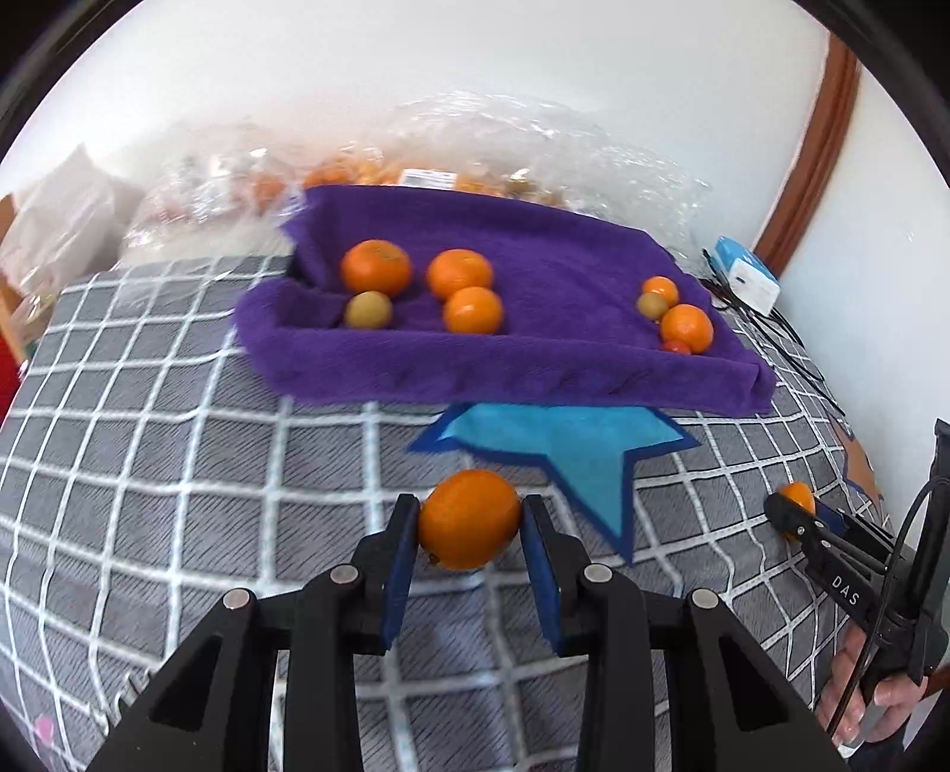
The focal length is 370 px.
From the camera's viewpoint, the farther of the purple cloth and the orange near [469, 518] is the purple cloth.
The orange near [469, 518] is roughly 1.3 inches across.
